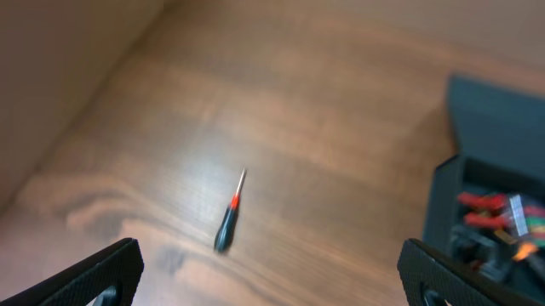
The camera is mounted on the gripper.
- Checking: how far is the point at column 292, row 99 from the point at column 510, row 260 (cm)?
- 43.6 cm.
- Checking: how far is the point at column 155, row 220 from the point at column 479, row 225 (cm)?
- 53.9 cm.
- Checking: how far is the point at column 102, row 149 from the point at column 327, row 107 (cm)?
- 43.5 cm.
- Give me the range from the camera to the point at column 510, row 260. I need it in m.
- 0.405 m.
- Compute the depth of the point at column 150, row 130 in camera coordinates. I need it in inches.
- 20.8 in.
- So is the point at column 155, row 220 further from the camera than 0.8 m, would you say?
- No.
